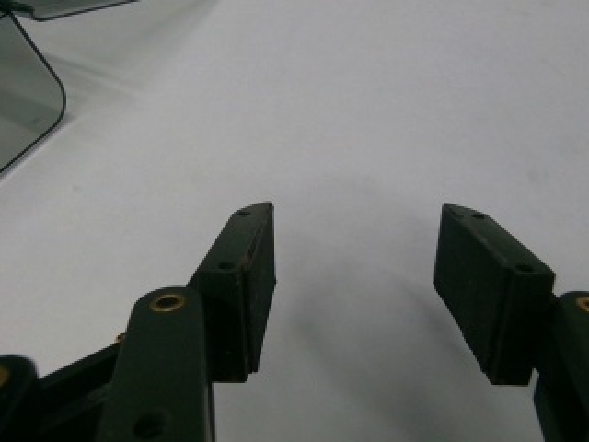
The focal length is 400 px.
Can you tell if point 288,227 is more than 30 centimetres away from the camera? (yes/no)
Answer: no
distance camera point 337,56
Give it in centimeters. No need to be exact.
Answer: 18 centimetres
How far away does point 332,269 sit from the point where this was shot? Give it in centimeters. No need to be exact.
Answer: 12 centimetres
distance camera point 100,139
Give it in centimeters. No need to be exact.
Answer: 17 centimetres
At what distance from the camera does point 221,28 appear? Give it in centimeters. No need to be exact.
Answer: 21 centimetres
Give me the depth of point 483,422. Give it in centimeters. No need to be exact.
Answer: 10 centimetres
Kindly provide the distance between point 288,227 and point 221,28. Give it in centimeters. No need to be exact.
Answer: 13 centimetres
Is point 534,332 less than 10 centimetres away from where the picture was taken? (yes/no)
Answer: yes
